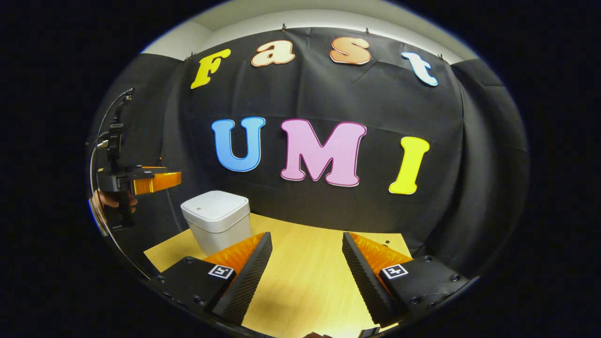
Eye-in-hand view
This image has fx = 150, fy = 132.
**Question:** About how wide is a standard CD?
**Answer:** A standard CD is about 12 centimetres across.

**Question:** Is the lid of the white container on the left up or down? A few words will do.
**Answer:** down, closed

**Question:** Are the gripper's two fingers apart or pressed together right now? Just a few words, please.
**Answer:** apart, gripper open

**Question:** What's the range from the camera to point (410, 170)?
**Answer:** 52.7 centimetres.

**Question:** In terms of distance to the camera, which is greater: point (311, 93) or point (307, 213)?
**Answer:** Point (307, 213).

**Question:** Guess how far point (204, 97) is from the lens.
**Answer:** 65.3 centimetres.

**Question:** The desktop seen at (305, 277) is less than 23 centimetres from camera, true?
**Answer:** No.

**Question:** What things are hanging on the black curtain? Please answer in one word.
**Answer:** Letters

